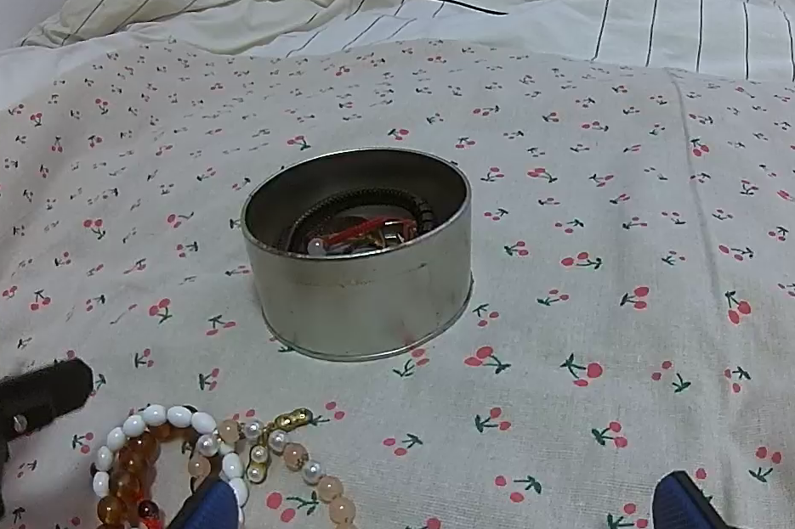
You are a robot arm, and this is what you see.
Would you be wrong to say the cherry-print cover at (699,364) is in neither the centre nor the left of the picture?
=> no
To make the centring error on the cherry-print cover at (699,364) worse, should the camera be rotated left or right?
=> left
